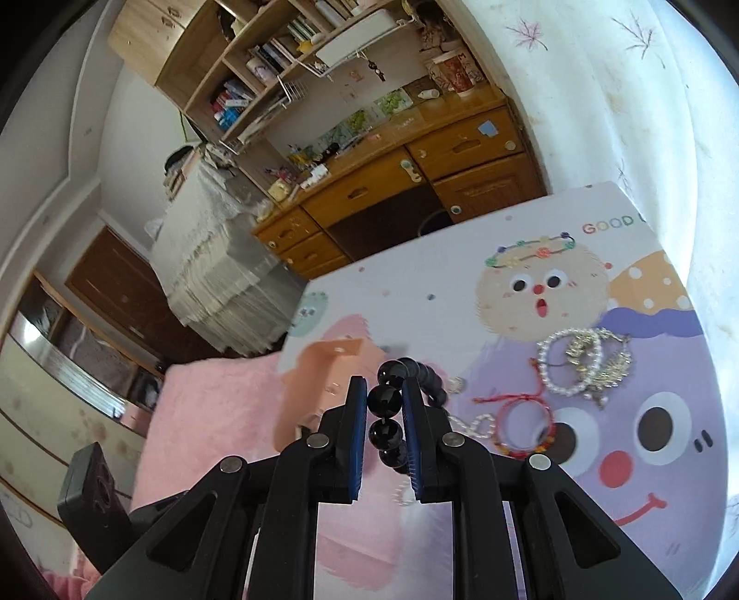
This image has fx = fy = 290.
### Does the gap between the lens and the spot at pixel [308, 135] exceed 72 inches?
Nope.

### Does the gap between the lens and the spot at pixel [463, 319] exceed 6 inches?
Yep.

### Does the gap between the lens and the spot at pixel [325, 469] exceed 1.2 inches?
Yep.

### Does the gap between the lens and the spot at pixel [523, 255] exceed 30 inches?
Nope.

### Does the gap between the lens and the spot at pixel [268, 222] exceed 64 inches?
Nope.

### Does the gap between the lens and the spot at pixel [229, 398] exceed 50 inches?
Nope.

